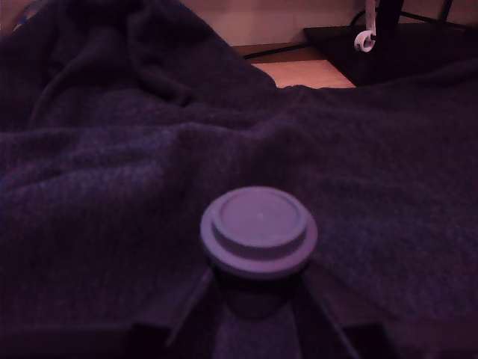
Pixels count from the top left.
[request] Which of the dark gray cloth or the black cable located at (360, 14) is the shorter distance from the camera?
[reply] dark gray cloth
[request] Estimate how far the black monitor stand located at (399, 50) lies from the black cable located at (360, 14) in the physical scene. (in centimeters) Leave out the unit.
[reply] 9.8
